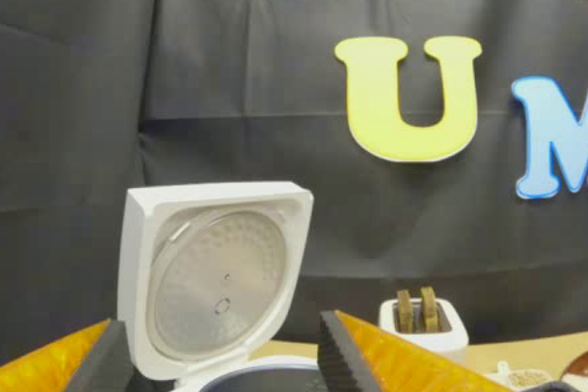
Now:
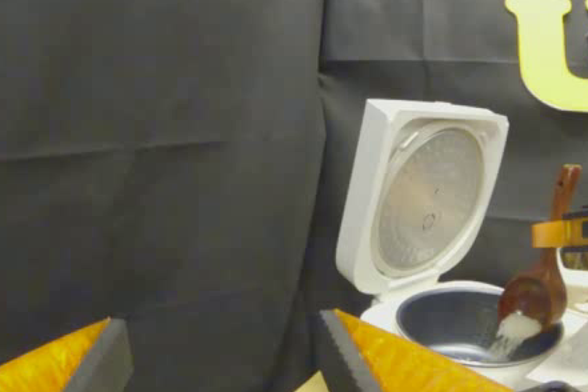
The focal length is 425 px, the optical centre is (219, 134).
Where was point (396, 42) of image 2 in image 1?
[217, 97]
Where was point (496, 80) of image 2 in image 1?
[322, 134]
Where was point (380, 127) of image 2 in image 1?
[139, 222]
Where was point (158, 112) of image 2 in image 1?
out of view
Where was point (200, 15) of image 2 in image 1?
[2, 73]
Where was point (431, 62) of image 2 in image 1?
[252, 117]
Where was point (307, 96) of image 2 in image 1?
[126, 158]
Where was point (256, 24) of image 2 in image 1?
[66, 81]
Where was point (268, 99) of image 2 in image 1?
[78, 160]
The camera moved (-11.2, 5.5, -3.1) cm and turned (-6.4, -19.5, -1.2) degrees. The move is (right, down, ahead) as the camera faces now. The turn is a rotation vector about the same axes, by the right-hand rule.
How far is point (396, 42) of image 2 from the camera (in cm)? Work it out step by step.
Same point in image 1: (217, 97)
Lens distortion: too large to triangulate
Depth ≈ 106.5 cm
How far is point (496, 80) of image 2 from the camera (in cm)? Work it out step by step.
Same point in image 1: (322, 134)
Lens distortion: too large to triangulate
Depth ≈ 87.3 cm
